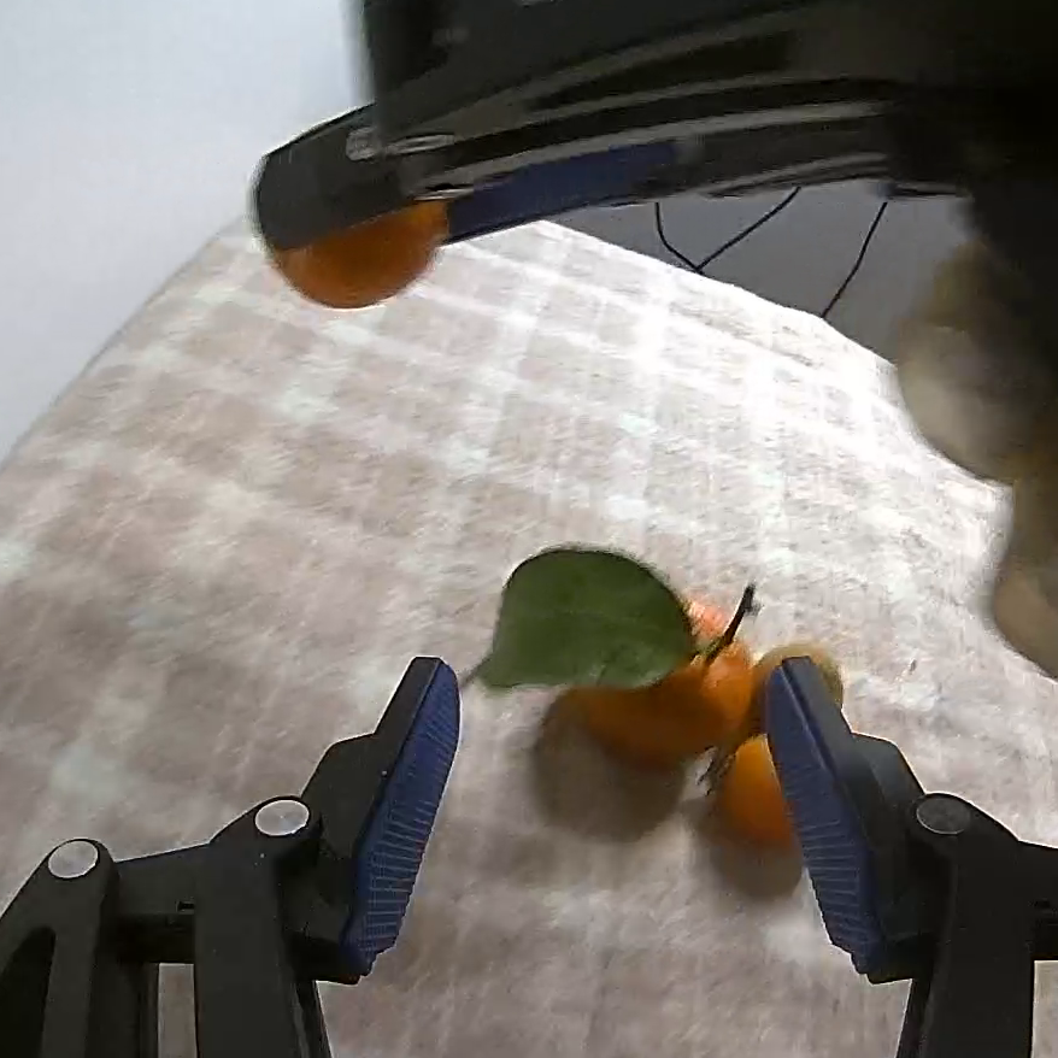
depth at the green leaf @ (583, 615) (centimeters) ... 13.4
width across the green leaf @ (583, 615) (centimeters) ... 3.6
